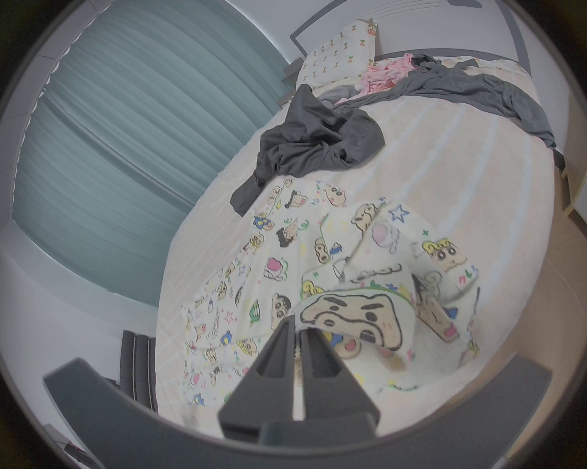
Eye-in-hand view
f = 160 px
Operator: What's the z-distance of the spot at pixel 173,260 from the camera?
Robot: About 851 mm from the camera.
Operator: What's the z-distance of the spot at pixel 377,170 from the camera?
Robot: About 241 mm from the camera.
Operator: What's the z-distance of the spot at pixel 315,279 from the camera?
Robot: About 204 mm from the camera.
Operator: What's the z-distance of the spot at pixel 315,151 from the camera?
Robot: About 332 mm from the camera.
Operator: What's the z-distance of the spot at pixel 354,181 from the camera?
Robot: About 261 mm from the camera.
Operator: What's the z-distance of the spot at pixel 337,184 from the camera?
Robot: About 282 mm from the camera.
